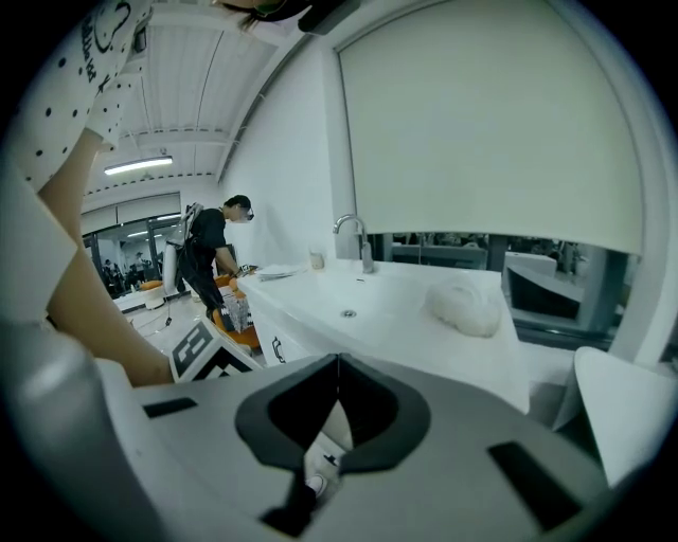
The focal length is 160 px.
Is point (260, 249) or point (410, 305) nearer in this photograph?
point (410, 305)

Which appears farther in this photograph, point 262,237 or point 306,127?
point 262,237

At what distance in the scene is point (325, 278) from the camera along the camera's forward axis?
0.773 metres

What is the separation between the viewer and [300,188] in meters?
1.015

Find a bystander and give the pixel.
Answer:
(207, 249)

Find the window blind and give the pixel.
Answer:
(486, 127)

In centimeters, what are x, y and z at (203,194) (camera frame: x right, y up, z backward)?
(-329.4, 189.3, -292.6)

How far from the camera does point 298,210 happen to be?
1.082m

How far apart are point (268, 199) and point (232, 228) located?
195.5 centimetres

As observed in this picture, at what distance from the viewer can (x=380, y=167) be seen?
2.540ft

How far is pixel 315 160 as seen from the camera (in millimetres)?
856

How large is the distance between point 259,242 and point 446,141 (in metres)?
1.929

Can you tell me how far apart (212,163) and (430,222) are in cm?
417.4

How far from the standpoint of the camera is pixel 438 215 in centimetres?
65.0

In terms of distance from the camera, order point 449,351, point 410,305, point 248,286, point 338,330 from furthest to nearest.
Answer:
point 248,286 → point 410,305 → point 338,330 → point 449,351

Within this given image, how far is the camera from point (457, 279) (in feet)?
1.052

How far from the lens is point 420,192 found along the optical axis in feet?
2.221

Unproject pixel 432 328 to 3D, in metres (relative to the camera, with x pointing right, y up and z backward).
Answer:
(0.183, -0.112, -0.288)

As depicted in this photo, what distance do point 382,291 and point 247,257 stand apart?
7.931 ft
